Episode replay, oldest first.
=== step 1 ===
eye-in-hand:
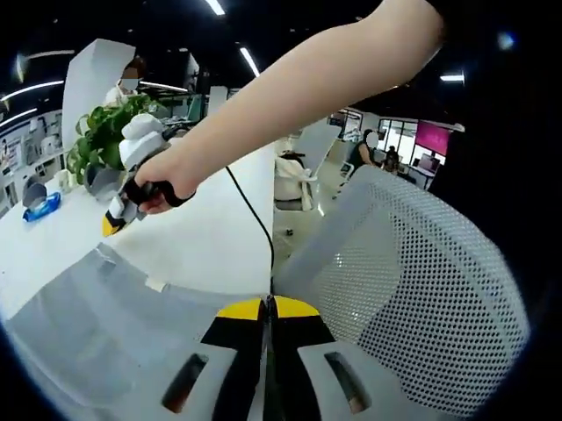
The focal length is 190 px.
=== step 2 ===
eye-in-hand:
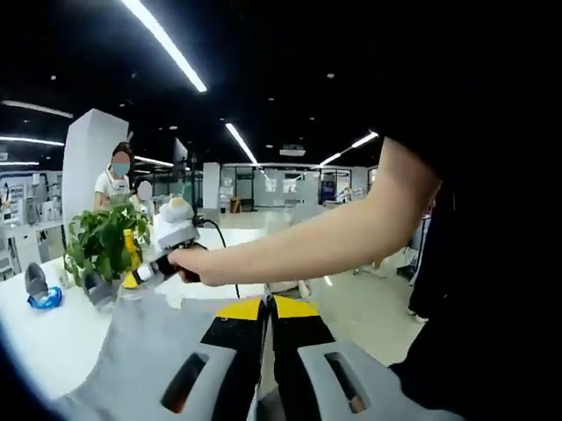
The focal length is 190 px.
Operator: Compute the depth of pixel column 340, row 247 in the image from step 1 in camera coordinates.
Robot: approximately 18.6 centimetres
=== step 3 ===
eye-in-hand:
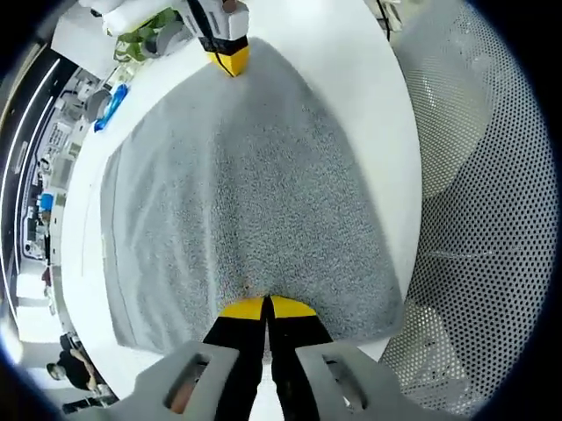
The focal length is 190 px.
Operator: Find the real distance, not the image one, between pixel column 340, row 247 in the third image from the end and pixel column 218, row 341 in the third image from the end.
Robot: approximately 15.6 centimetres
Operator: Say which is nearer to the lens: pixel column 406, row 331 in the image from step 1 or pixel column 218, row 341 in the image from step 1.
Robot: pixel column 218, row 341 in the image from step 1
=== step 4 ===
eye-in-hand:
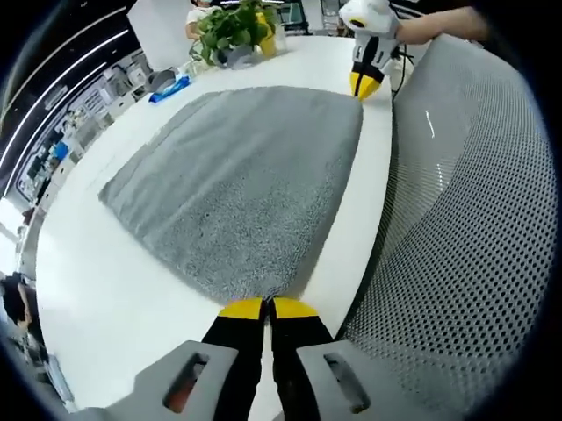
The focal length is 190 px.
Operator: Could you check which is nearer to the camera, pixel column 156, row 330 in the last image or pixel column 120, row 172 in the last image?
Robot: pixel column 156, row 330 in the last image
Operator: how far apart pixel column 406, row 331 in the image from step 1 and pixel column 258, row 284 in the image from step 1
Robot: approximately 19.2 centimetres
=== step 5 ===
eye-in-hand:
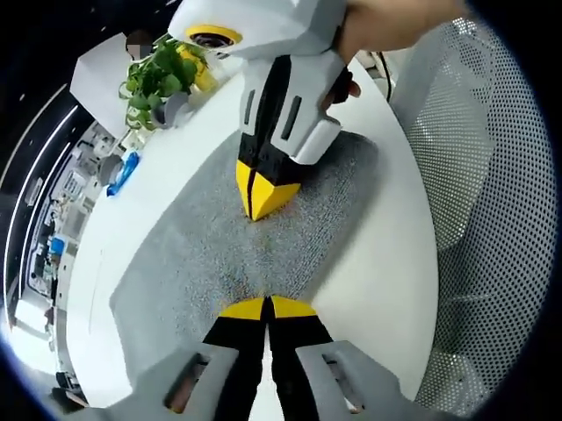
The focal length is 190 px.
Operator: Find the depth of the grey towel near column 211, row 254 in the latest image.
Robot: approximately 15.3 centimetres
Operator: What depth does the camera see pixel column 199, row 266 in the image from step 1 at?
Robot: approximately 24.7 centimetres
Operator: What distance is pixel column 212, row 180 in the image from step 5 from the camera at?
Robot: approximately 20.6 centimetres
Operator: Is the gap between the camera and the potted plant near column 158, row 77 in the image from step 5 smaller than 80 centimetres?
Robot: yes
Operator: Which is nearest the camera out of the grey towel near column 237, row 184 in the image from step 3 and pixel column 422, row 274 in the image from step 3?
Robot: pixel column 422, row 274 in the image from step 3
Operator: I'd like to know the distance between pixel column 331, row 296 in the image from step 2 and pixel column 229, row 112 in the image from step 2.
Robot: approximately 357.9 centimetres
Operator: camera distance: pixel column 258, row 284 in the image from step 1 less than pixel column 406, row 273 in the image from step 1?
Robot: no
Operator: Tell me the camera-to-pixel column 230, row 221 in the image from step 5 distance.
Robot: approximately 16.5 centimetres
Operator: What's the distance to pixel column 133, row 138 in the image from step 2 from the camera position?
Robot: approximately 332.5 centimetres
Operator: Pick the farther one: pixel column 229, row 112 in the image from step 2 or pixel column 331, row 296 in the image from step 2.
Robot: pixel column 229, row 112 in the image from step 2
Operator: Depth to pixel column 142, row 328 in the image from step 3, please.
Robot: approximately 15.4 centimetres
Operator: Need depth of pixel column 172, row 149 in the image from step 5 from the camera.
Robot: approximately 35.2 centimetres
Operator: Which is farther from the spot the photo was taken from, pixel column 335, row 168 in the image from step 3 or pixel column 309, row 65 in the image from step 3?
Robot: pixel column 309, row 65 in the image from step 3
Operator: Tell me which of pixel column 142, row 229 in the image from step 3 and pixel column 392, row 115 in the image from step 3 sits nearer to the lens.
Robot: pixel column 392, row 115 in the image from step 3
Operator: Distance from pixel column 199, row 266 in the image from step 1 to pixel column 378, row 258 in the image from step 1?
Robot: approximately 23.0 centimetres
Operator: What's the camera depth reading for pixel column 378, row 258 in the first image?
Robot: approximately 14.3 centimetres
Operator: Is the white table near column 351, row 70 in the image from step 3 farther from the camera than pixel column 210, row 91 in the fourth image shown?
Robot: no
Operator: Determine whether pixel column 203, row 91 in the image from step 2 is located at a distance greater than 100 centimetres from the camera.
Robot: yes
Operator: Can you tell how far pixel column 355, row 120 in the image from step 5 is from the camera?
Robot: approximately 18.2 centimetres
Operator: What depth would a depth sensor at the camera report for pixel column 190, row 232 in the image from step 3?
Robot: approximately 14.8 centimetres
